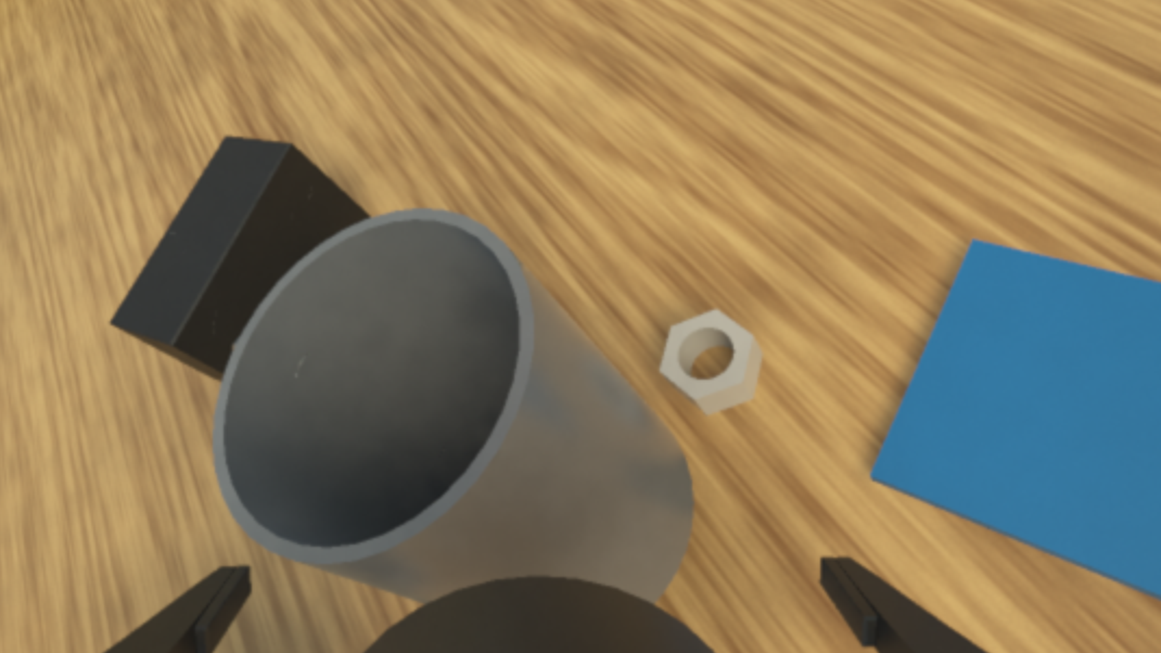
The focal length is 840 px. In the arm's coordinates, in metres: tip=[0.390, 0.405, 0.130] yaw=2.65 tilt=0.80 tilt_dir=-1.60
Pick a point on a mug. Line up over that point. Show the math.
Mug: at (413, 408)
Where the gripper would land, going straight down: (671, 638)
Error right in the image: about -0.059 m
Error up in the image: about 0.061 m
Image right, in the arm's axes = (cos(yaw), sin(yaw)) = (cos(2.65), sin(2.65)) = (-0.882, 0.472)
Image up, in the arm's axes = (-sin(yaw), cos(yaw)) = (-0.472, -0.882)
Move = error right * image right + error up * image up = -0.059 * (-0.882, 0.472) + 0.061 * (-0.472, -0.882) = (0.023, -0.082) m
New position = tip + move = (0.390, 0.405) + (0.023, -0.082) = (0.413, 0.323) m
Distance to move = sqrt(0.023^2 + (-0.082)^2) = 0.085 m
Already lined up (within 0.02 m)? 0.085 >= 0.02, so no
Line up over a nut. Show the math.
Nut: at (699, 341)
Where the gripper would land, going straight down: (671, 638)
Error right in the image: about 0.019 m
Error up in the image: about 0.083 m
Image right, in the arm's axes = (cos(yaw), sin(yaw)) = (cos(2.65), sin(2.65)) = (-0.882, 0.472)
Image up, in the arm's axes = (-sin(yaw), cos(yaw)) = (-0.472, -0.882)
Move = error right * image right + error up * image up = 0.019 * (-0.882, 0.472) + 0.083 * (-0.472, -0.882) = (-0.056, -0.064) m
New position = tip + move = (0.390, 0.405) + (-0.056, -0.064) = (0.334, 0.341) m
Distance to move = sqrt((-0.056)^2 + (-0.064)^2) = 0.085 m
Already lined up (within 0.02 m)? 0.085 >= 0.02, so no
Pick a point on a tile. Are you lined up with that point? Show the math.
Tile: at (1077, 421)
Where the gripper would land, going straight down: (671, 638)
Error right in the image: about 0.110 m
Error up in the image: about 0.041 m
Image right, in the arm's axes = (cos(yaw), sin(yaw)) = (cos(2.65), sin(2.65)) = (-0.882, 0.472)
Image up, in the arm's axes = (-sin(yaw), cos(yaw)) = (-0.472, -0.882)
Move = error right * image right + error up * image up = 0.110 * (-0.882, 0.472) + 0.041 * (-0.472, -0.882) = (-0.116, 0.016) m
New position = tip + move = (0.390, 0.405) + (-0.116, 0.016) = (0.274, 0.421) m
Distance to move = sqrt((-0.116)^2 + 0.016^2) = 0.117 m
Lined up (within 0.02 m)? 0.117 >= 0.02, so no
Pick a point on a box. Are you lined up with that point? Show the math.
Box: at (233, 250)
Where the gripper would land, going straight down: (671, 638)
Error right in the image: about -0.136 m
Error up in the image: about 0.136 m
Image right, in the arm's axes = (cos(yaw), sin(yaw)) = (cos(2.65), sin(2.65)) = (-0.882, 0.472)
Image up, in the arm's axes = (-sin(yaw), cos(yaw)) = (-0.472, -0.882)
Move = error right * image right + error up * image up = -0.136 * (-0.882, 0.472) + 0.136 * (-0.472, -0.882) = (0.056, -0.184) m
New position = tip + move = (0.390, 0.405) + (0.056, -0.184) = (0.446, 0.221) m
Distance to move = sqrt(0.056^2 + (-0.184)^2) = 0.192 m
Lined up (within 0.02 m)? 0.192 >= 0.02, so no
